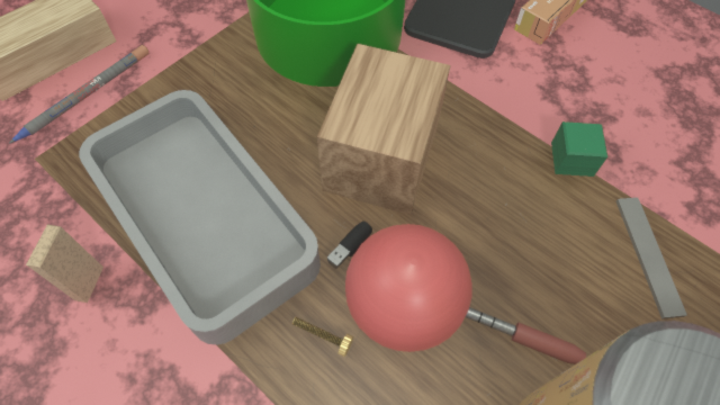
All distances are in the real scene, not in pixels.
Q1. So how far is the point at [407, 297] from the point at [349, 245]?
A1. Roughly 3.0 inches

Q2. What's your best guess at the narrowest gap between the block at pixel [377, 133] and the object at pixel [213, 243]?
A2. Roughly 1.1 inches

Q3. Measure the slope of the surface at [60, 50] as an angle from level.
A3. Roughly 90 deg

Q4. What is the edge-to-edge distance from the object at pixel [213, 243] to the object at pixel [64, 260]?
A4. Roughly 0.9 inches

